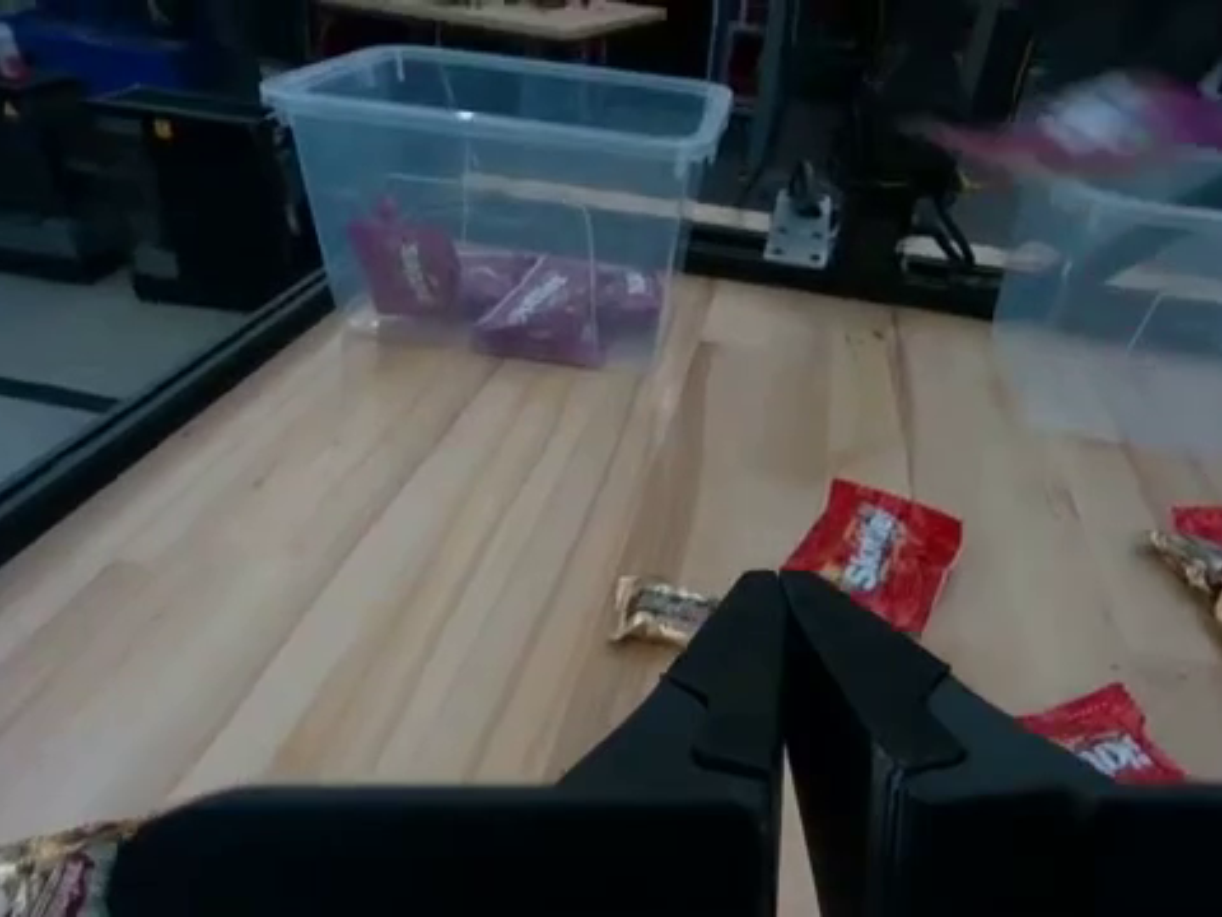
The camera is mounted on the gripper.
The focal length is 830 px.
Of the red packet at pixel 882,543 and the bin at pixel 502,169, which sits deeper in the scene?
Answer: bin
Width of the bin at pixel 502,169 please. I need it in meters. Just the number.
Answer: 0.221
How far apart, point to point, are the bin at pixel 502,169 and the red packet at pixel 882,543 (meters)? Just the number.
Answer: 0.288
